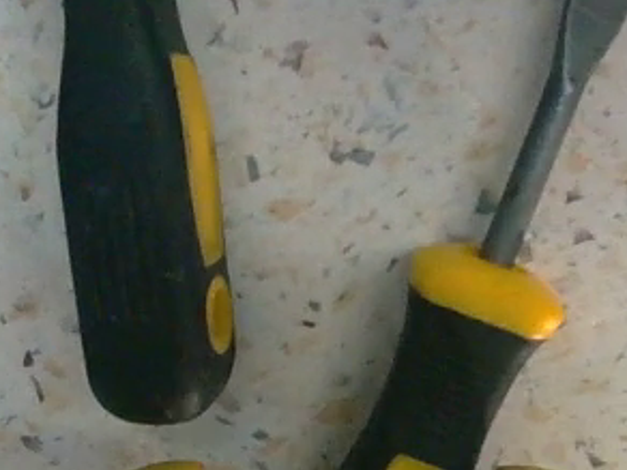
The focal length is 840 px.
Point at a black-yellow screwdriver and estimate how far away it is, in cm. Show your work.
Position in the image: (142, 183)
Endpoints: (63, 64), (188, 49)
Apparent size = sqrt((188 - 63)**2 + (64 - 49)**2) = 126 px
Real size ~ 1.3 cm
Depth = focal length * real size / apparent size = 840 * 1.3 / 126 = 8.7 cm
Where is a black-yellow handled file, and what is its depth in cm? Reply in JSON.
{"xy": [432, 419], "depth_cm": 9.0}
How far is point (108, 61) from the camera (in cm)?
8.2
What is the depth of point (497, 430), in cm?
10.1
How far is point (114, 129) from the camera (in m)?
0.08
